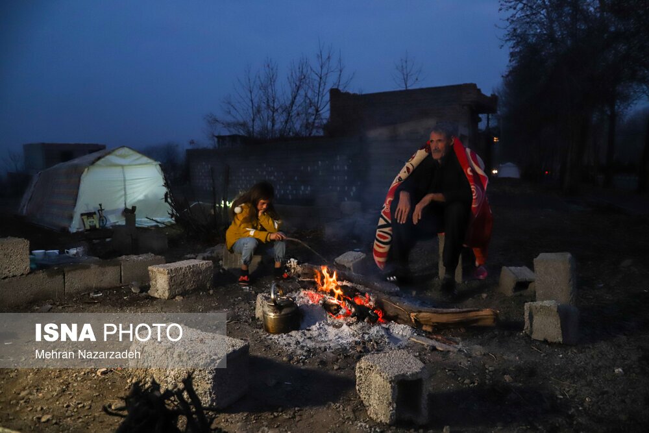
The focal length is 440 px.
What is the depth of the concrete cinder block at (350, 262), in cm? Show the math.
Edge pixels: (334, 258), (365, 258)
Real span ≈ 35.8 cm
Span in pixels = 365 - 334 = 31 px
Depth = focal length * real span / span in pixels = 440 * 35.8 / 31 = 508.1 cm
